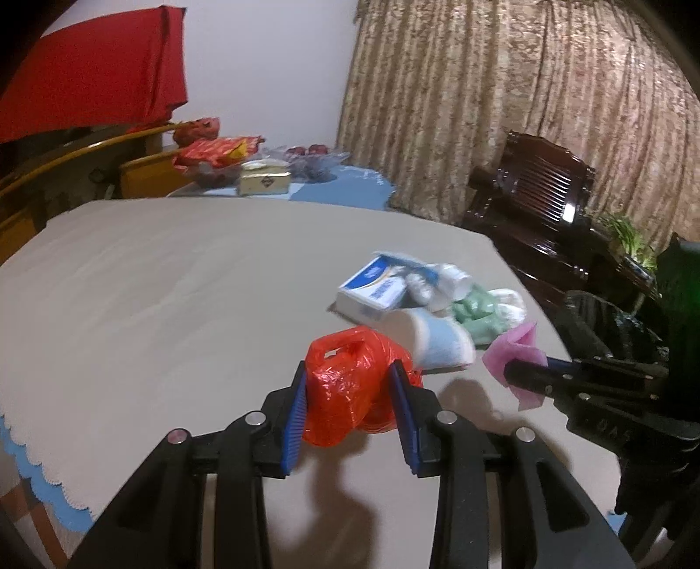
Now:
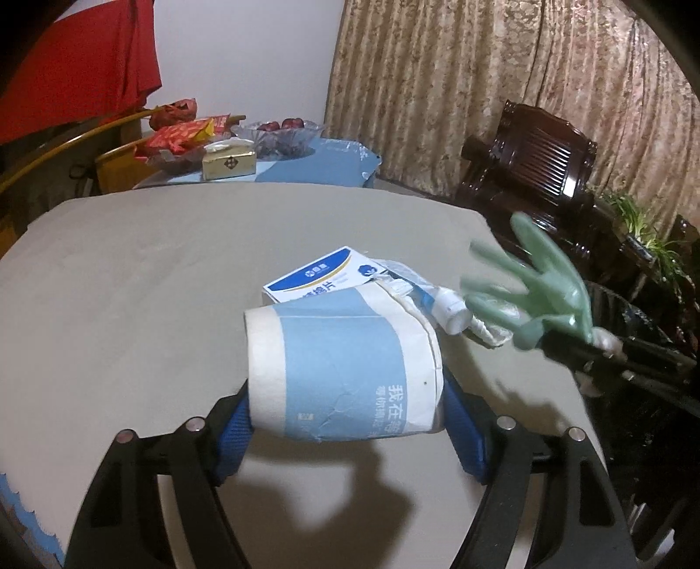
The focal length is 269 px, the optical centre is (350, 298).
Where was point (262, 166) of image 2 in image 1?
[293, 187]
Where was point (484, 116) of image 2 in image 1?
[488, 146]
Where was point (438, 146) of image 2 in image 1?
[444, 175]
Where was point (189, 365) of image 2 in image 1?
[263, 340]
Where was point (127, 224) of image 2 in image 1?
[170, 226]
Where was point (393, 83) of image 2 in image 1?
[403, 113]
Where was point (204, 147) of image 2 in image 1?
[242, 164]
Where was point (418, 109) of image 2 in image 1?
[426, 139]
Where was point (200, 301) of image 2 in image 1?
[264, 292]
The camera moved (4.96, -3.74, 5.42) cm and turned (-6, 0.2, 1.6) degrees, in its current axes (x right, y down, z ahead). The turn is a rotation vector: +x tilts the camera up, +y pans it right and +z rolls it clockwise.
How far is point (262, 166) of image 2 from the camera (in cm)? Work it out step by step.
Same point in image 1: (293, 187)
Lens distortion: too large to triangulate
Depth ≈ 56.8 cm
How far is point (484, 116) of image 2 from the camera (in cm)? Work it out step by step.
Same point in image 1: (488, 146)
Lens distortion: too large to triangulate
Depth ≈ 142.4 cm
